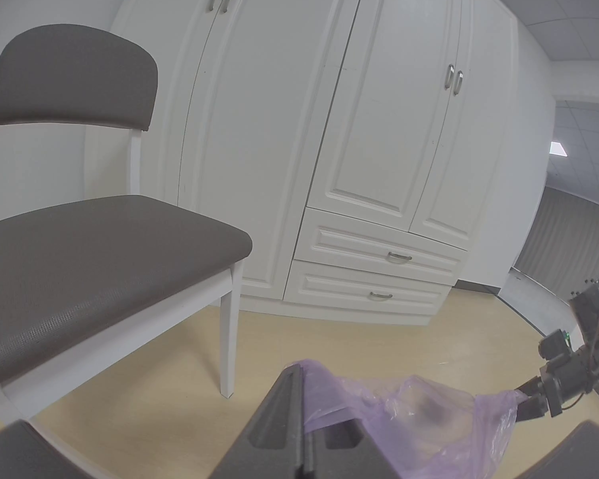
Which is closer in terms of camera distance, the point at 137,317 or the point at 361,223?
the point at 137,317

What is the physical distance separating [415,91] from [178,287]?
82.3cm

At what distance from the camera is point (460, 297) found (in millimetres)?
1408

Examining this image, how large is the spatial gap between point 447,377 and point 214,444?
33.50 inches

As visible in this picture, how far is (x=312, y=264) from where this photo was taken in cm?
72.0

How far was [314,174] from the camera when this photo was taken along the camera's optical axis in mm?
620

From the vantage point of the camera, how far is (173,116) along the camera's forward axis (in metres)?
0.507

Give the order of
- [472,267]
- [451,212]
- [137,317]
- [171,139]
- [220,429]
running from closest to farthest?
1. [137,317]
2. [220,429]
3. [171,139]
4. [451,212]
5. [472,267]

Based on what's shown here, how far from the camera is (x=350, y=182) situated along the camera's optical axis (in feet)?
2.095

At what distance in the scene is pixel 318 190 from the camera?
636 mm

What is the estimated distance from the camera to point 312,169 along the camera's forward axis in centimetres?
61.2

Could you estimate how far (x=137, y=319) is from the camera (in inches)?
6.26

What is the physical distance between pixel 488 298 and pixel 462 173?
1.802m

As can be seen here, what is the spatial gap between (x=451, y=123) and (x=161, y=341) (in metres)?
1.231

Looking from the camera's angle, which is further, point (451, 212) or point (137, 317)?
point (451, 212)

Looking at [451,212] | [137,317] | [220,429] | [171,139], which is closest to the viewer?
[137,317]

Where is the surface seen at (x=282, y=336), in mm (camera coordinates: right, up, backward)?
(-61, -348, -692)

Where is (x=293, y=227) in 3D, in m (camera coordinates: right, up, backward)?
(-0.020, 0.038, -0.669)

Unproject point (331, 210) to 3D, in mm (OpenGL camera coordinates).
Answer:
(101, 95, -661)

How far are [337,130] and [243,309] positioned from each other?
2.359ft

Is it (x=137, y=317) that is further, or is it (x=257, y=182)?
(x=257, y=182)

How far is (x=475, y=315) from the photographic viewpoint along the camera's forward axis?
1161 millimetres

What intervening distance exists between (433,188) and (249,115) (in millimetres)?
662
